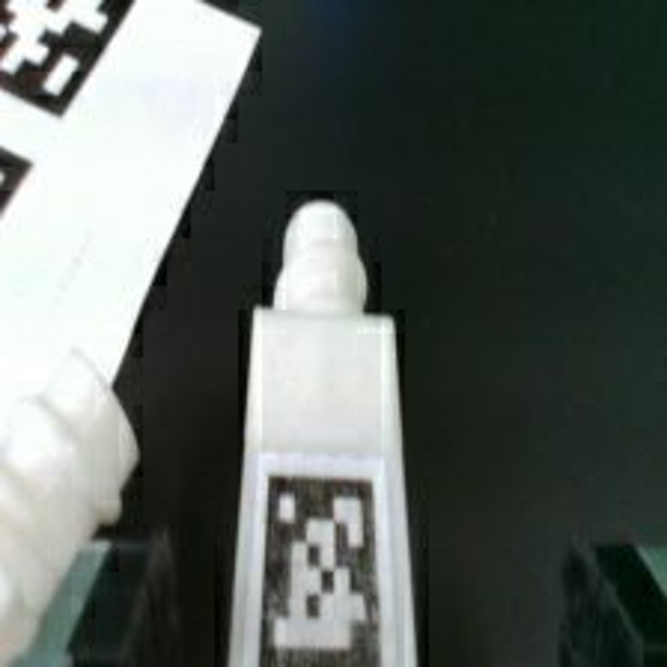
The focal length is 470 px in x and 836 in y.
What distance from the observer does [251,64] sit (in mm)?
182

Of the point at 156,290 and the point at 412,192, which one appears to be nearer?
the point at 156,290

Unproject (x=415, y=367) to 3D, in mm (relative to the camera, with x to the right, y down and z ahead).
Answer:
(23, 7, 137)

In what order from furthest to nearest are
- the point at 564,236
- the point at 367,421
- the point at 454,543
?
the point at 564,236 > the point at 454,543 > the point at 367,421

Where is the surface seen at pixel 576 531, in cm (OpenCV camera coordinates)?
(6.2, 3.0, 12.4)

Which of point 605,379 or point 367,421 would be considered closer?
point 367,421

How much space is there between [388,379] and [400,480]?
13 millimetres

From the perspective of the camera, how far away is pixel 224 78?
0.177 metres

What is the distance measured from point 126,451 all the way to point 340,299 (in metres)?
0.052

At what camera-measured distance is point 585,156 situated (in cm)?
18.2

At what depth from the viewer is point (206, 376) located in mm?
129

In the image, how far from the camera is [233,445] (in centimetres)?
12.2

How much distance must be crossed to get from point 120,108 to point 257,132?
47 millimetres

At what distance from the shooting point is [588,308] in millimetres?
153

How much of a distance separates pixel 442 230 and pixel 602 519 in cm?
6.8

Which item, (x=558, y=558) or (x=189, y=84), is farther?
(x=189, y=84)

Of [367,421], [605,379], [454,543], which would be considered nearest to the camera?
[367,421]

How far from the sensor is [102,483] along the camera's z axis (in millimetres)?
98

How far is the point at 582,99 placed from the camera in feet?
0.643

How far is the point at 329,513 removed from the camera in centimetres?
8.8

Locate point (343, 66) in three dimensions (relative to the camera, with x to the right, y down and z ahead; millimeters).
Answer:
(2, -59, 188)

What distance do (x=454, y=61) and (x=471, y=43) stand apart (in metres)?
0.013

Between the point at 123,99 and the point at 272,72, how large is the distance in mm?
53
